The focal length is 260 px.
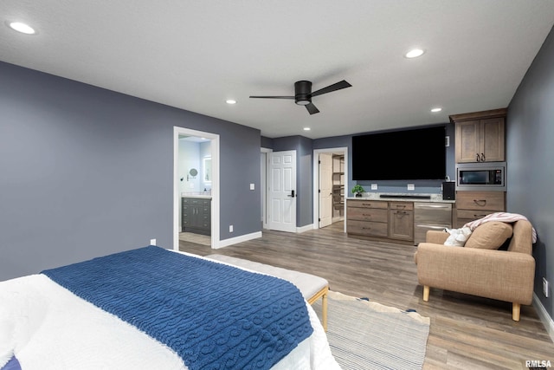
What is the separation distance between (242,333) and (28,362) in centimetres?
72

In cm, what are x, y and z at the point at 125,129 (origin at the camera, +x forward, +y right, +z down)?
(346, -204, -75)

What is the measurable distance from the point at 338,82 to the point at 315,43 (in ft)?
2.09

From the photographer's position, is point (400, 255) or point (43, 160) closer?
point (43, 160)

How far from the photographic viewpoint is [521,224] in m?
2.40

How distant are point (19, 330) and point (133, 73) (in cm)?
258

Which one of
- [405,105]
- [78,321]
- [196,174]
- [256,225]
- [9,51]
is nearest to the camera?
[78,321]

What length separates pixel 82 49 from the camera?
231cm

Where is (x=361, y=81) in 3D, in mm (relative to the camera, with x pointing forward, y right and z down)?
(3029, 999, -1219)

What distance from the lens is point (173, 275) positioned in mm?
1575

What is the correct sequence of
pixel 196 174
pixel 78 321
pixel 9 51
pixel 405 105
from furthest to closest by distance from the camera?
pixel 196 174 > pixel 405 105 > pixel 9 51 > pixel 78 321

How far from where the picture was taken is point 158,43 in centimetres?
221

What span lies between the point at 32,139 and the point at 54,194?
0.62 metres

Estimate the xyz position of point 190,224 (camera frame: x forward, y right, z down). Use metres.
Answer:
(6.27, -2.13, 0.98)

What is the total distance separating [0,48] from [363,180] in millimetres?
6131

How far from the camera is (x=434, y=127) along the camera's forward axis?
5.30 m

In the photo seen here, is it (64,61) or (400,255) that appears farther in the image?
(400,255)

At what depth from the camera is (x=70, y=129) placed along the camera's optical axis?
296 cm

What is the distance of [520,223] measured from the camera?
244 centimetres

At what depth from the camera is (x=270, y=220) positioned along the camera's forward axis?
22.6 feet

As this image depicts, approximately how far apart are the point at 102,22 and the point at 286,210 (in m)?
5.26

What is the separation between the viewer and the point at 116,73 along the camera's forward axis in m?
2.79

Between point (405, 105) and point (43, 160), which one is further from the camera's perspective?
point (405, 105)
